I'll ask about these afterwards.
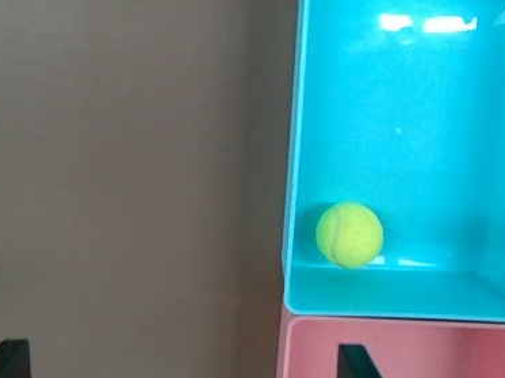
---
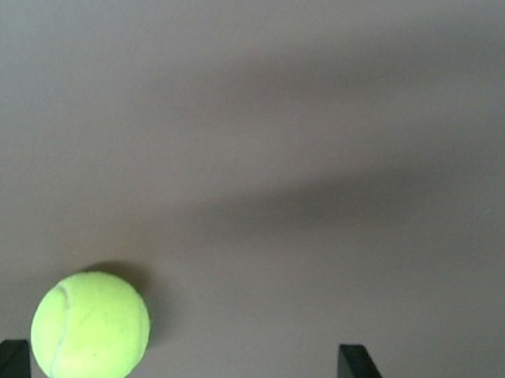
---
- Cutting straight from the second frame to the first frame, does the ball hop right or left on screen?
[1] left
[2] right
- 2
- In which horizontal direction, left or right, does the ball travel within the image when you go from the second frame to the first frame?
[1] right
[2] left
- 1
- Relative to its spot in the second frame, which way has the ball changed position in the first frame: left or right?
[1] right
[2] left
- 1
